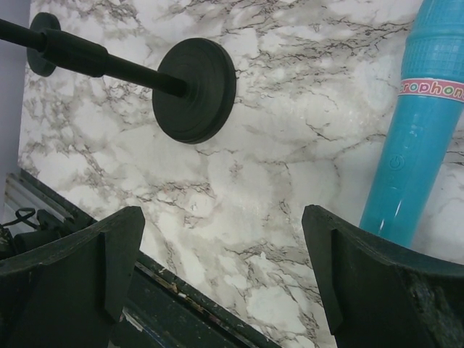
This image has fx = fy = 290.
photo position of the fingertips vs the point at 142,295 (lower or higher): higher
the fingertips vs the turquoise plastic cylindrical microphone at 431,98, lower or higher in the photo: lower
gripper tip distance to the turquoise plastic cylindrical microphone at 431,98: 0.131m
